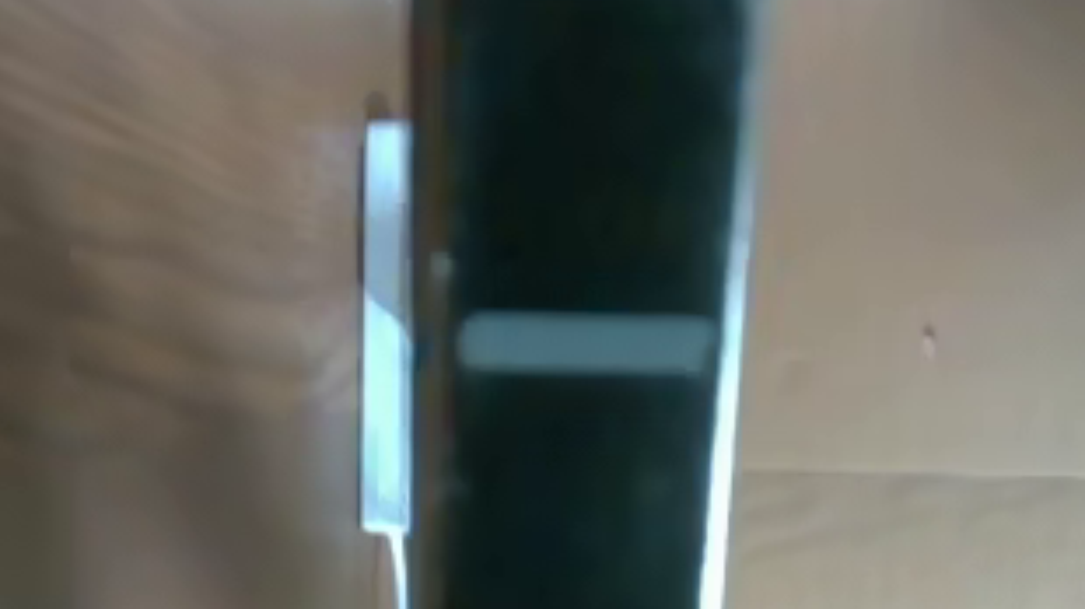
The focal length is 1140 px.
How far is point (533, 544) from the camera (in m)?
0.053
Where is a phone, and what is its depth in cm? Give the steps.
Position in the image: (589, 512)
Opposite edges: (416, 438), (713, 442)
Span in the image = sqrt((713 - 416)**2 + (442 - 438)**2) = 297 px
Physical span ~ 1.4 cm
Depth = focal length * physical span / span in the image = 1140 * 1.4 / 297 = 5.4 cm
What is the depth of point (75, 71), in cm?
29.2
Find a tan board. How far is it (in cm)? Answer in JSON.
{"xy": [1079, 512], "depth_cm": 93.8}
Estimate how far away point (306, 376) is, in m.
0.489
